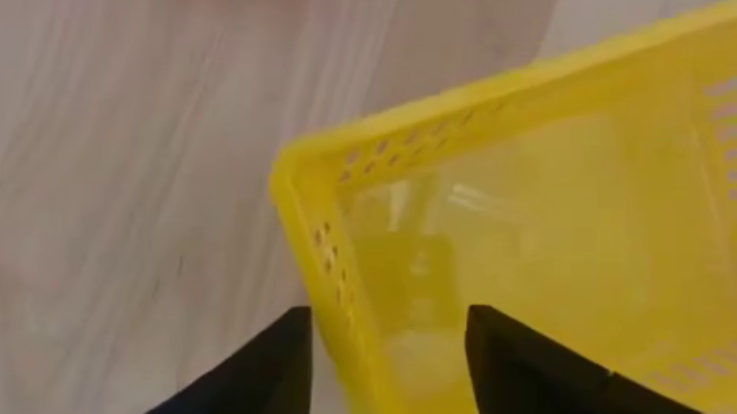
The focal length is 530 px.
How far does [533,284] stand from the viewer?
0.176 m

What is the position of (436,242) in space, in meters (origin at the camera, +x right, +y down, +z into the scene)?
(0.021, 0.011, 0.170)

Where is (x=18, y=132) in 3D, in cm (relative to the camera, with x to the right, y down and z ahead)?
(-10.1, -2.2, 14.8)

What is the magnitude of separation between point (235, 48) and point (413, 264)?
8.6 centimetres

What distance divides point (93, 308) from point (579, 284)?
0.155m

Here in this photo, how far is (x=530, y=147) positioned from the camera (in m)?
0.175

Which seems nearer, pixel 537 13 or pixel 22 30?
pixel 22 30

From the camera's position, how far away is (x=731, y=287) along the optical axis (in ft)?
0.614

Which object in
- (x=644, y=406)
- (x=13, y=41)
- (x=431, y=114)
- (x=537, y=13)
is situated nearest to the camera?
(x=644, y=406)

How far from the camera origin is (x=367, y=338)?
152 millimetres

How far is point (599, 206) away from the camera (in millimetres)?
180

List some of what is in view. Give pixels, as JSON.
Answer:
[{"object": "side wall", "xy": [344, 292]}]

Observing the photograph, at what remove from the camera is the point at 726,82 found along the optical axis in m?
0.170

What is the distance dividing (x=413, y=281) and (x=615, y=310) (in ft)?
0.233

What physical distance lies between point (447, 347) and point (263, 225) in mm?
71

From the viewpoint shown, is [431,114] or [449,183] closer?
[431,114]

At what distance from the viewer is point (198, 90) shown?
158 millimetres

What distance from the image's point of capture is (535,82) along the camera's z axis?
0.119 m
